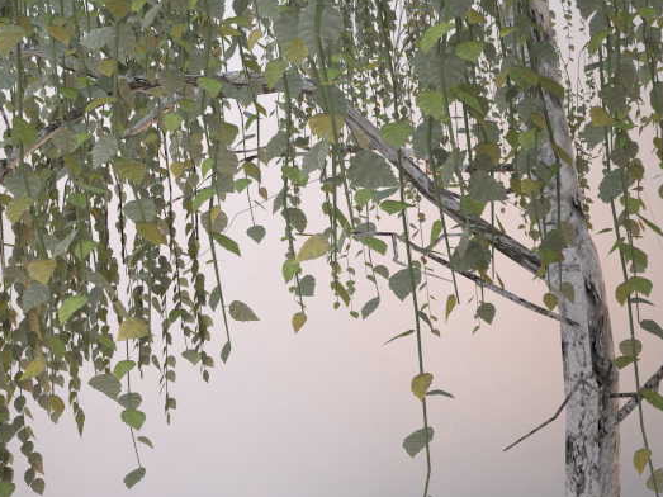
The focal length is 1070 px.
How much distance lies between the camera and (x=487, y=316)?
85 cm

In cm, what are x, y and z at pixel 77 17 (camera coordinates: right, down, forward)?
(-33, -30, 150)

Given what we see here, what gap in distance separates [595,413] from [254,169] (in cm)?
68

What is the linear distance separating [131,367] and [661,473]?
690 millimetres

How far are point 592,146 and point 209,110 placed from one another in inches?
135

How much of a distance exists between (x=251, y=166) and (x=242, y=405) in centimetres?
303

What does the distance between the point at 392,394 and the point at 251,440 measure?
570 millimetres

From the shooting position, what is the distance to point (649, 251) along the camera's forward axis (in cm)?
389

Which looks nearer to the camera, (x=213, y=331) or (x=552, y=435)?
(x=552, y=435)

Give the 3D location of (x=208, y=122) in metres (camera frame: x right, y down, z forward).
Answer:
(-0.09, -0.09, 0.81)

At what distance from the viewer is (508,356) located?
399cm

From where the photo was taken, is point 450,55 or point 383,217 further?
point 383,217

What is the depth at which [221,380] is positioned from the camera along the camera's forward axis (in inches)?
167

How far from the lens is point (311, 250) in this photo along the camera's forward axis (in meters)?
0.69

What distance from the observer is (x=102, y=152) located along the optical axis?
89 cm

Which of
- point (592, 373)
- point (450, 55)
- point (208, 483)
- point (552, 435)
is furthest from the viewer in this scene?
point (208, 483)

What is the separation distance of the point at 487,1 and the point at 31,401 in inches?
155

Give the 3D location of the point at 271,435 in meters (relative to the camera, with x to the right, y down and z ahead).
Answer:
(-0.21, 0.72, 4.18)

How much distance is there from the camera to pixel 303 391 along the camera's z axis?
4.16 metres

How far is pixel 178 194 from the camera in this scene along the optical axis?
4323 millimetres

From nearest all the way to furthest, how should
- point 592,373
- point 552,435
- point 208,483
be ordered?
point 592,373 < point 552,435 < point 208,483

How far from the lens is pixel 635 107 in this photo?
394cm
